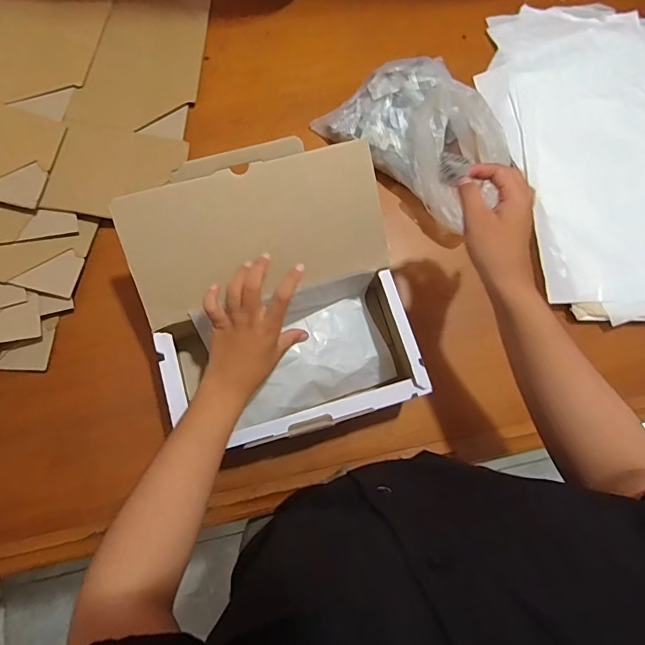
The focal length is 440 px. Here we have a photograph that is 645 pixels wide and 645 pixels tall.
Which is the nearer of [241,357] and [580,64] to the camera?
[241,357]

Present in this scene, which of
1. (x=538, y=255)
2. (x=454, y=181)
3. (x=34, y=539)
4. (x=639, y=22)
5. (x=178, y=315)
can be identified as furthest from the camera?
(x=639, y=22)

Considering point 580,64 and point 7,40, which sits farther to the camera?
point 580,64

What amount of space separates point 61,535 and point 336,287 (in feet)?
1.466

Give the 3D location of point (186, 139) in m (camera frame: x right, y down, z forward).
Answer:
(-0.201, -0.270, 0.611)

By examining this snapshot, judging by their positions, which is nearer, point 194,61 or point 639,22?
point 194,61

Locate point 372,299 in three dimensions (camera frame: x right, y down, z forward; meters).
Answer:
(0.063, -0.033, 0.573)

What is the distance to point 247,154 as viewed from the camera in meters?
0.431

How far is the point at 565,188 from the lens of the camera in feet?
2.061

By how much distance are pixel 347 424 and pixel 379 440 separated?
0.045 meters

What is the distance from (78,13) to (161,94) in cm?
17.5

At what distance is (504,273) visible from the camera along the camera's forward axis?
0.401 meters

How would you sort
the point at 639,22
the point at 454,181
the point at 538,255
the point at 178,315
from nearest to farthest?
the point at 454,181 → the point at 178,315 → the point at 538,255 → the point at 639,22

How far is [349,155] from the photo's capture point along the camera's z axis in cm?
44.7

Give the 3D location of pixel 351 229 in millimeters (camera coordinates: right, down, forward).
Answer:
(31, -103, 472)

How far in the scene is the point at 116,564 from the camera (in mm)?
327

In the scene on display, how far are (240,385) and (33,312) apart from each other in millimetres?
313

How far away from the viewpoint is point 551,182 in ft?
2.054

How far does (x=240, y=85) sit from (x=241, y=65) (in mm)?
35

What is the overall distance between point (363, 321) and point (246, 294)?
183 mm

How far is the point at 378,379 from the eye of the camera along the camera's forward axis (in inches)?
22.03

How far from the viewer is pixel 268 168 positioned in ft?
1.447

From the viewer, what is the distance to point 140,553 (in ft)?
1.099
